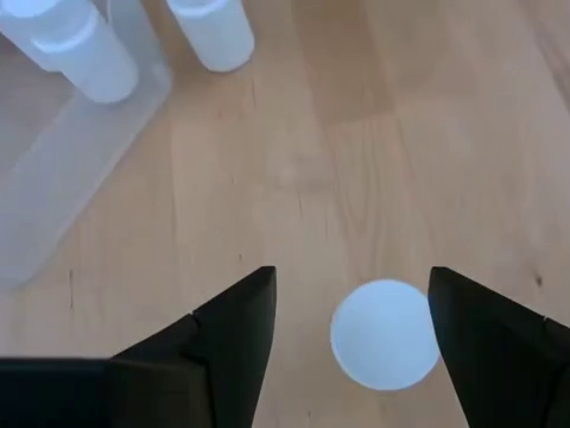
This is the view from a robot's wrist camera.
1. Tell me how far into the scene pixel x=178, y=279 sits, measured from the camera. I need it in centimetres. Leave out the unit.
21.7
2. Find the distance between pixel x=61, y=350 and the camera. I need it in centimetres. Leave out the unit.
21.6
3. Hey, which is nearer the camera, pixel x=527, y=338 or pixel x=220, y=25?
pixel x=527, y=338
